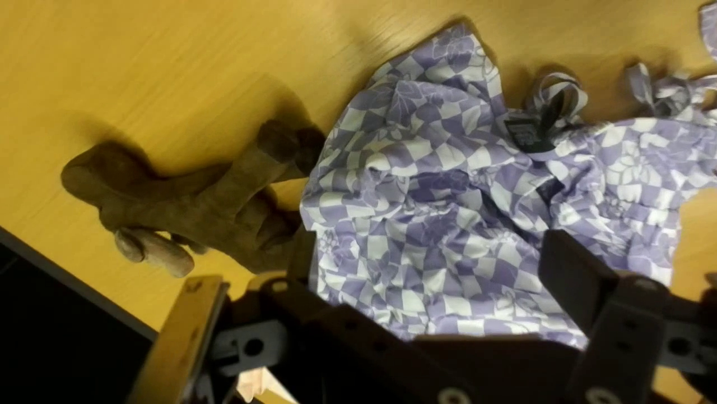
Please report the distance between the lens and the spot at (301, 295). (Unit: mm) Roughly is fine. Answer in a sentence.
The distance between the lens and the spot at (301, 295) is 108 millimeters.
At which pixel can you see the checked shirt, and how far away, in mm?
(426, 224), 230 millimeters
Range to the spot at (77, 228), in mm? Roughly is fine. Answer in a sentence.
Looking through the camera, the spot at (77, 228) is about 383 millimeters away.
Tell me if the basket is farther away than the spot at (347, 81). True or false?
This photo doesn't show any basket.
Is there a dark label in this image? True or false?
true
Give the pixel coordinates of the brown plush toy.
(184, 208)
